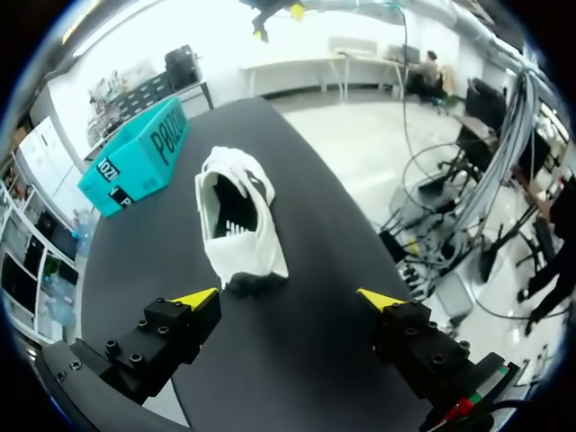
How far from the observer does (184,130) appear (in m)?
0.568

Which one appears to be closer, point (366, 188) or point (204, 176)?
point (204, 176)

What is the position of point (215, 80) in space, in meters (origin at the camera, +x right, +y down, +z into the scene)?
(-1.100, -2.107, 2.125)

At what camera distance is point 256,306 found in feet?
0.755

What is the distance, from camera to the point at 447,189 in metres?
0.818

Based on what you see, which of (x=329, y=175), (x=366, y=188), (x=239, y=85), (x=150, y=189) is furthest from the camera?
(x=239, y=85)

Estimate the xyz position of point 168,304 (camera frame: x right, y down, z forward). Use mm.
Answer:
(-54, 38, 67)

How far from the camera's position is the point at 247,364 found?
18.3 centimetres

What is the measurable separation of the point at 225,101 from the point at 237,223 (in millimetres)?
3070

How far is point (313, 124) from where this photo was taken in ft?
6.663

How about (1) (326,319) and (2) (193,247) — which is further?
(2) (193,247)

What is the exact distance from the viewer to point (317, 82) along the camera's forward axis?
8.715 ft

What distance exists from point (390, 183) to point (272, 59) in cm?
230.8

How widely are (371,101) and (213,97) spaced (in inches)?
99.72

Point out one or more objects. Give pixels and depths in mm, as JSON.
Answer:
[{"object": "sneaker", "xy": [236, 225], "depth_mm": 256}]

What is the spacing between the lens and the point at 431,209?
2.527 ft

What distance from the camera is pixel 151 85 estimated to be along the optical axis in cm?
153.6

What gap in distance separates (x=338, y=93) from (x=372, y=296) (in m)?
3.613
